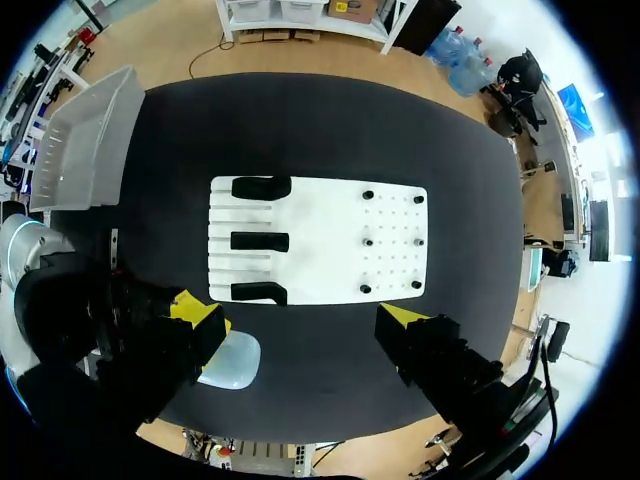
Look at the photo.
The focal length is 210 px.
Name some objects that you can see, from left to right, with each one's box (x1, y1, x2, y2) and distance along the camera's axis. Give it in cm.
- white pegboard: [208, 177, 428, 305], 26.0 cm
- black plastic part: [230, 232, 289, 252], 22.4 cm
- black plastic part: [230, 282, 287, 306], 22.7 cm
- black plastic part: [231, 176, 292, 201], 22.1 cm

